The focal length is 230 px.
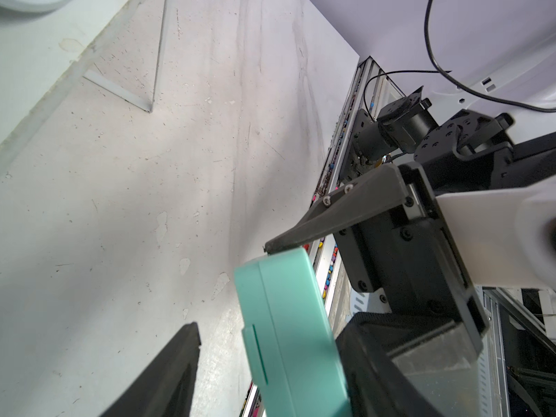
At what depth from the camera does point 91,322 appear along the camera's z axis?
0.21m

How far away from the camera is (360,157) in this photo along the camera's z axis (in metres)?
0.47

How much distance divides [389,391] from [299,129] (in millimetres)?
394

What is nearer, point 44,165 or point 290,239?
point 290,239

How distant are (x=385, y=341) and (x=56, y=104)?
7.81 inches

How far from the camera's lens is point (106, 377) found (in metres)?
0.20

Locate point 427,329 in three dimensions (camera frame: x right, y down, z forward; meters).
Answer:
(0.079, 0.060, 0.125)

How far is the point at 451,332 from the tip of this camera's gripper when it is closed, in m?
0.09

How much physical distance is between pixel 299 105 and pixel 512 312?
0.84 metres

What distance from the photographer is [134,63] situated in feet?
0.96

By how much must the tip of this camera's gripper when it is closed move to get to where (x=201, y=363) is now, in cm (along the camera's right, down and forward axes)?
(-7.9, 10.2, 15.0)

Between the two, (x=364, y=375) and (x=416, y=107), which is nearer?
(x=364, y=375)

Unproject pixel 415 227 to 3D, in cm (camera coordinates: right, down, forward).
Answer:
(7.7, 1.0, 13.3)

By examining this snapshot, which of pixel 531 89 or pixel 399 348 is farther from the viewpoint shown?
pixel 531 89

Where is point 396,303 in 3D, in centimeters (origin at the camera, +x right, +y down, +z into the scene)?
(7.8, 5.9, 15.6)

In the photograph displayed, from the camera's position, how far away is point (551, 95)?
206 millimetres

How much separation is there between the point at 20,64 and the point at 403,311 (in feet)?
0.76

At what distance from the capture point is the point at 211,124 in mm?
327

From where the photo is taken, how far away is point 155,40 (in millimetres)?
317

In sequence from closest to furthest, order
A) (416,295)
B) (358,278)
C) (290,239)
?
(290,239)
(416,295)
(358,278)

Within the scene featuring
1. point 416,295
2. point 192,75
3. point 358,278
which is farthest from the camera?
point 192,75

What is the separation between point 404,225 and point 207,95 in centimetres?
31.1

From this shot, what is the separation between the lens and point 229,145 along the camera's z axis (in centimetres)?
33.3

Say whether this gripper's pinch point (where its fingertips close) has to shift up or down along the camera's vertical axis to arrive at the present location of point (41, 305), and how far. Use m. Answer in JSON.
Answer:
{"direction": "down", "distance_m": 0.027}

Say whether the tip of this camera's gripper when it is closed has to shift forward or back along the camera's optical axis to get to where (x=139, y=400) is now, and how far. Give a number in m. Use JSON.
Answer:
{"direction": "back", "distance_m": 0.037}

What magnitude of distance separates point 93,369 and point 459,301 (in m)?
0.28

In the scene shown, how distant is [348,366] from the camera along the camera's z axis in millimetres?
94
